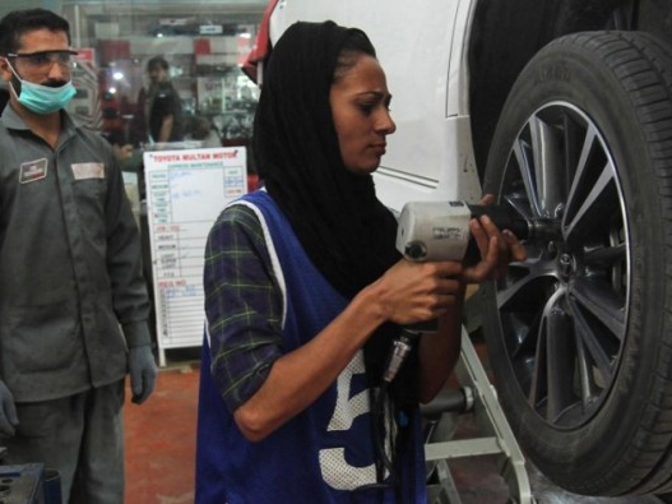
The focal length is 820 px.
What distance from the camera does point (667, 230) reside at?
1.20 meters

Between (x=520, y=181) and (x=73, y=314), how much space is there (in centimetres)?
139

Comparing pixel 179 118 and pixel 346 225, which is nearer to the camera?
pixel 346 225

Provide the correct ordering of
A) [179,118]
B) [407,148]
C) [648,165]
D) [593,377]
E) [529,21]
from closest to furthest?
[648,165], [593,377], [529,21], [407,148], [179,118]

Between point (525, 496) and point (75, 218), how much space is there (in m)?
1.45

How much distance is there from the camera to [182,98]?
655cm

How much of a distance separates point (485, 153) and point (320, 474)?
99 centimetres

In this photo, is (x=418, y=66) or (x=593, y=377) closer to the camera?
(x=593, y=377)

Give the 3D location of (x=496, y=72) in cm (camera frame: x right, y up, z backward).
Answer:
(38, 43, -198)

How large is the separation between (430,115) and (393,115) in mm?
333

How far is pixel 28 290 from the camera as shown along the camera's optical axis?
2.33 metres

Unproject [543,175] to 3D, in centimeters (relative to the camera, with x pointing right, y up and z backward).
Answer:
(40, 15, -158)

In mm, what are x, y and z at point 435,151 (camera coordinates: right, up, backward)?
(253, 256, -2101)

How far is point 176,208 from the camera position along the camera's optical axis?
5061 mm

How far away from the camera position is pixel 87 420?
254 cm

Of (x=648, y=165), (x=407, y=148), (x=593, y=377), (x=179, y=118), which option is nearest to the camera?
(x=648, y=165)

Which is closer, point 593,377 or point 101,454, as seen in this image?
point 593,377

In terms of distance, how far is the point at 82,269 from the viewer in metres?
2.40

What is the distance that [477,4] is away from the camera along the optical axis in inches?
73.4

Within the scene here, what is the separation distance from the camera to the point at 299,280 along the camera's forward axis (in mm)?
1329

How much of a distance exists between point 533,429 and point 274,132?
78 centimetres

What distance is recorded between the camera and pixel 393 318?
48.3 inches

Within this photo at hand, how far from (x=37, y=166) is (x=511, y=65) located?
1.33 metres
